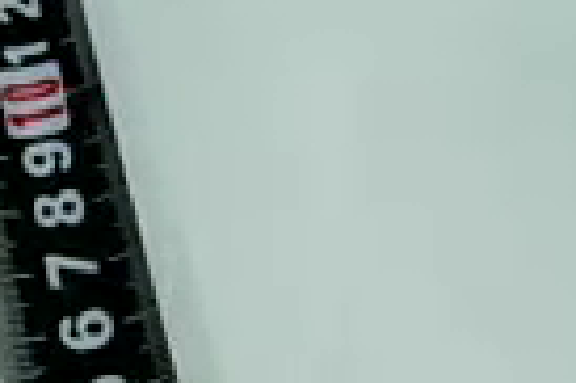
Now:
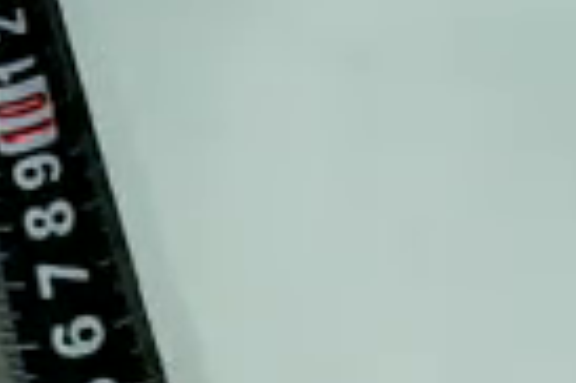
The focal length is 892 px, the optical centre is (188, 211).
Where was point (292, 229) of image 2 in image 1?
out of view
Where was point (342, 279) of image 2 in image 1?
out of view
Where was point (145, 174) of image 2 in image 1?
out of view
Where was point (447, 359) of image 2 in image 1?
[365, 23]
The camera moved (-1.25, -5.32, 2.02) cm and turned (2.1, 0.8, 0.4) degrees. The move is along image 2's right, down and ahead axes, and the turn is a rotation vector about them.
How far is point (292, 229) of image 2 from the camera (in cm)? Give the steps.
In image 1: out of view, so can't triangulate
Estimated depth ≈ 15.0 cm
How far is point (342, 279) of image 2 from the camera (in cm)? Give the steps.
In image 1: out of view, so can't triangulate
Estimated depth ≈ 14.6 cm
